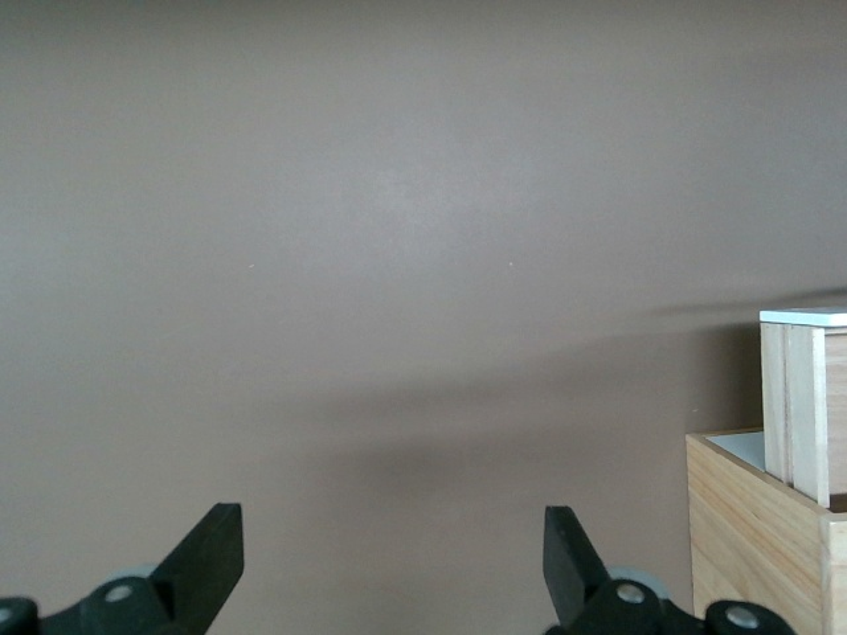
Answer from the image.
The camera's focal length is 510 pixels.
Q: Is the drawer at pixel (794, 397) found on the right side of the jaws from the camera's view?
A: Yes.
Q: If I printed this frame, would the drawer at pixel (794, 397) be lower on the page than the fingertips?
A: No.
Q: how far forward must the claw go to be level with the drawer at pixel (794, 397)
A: 242 mm.
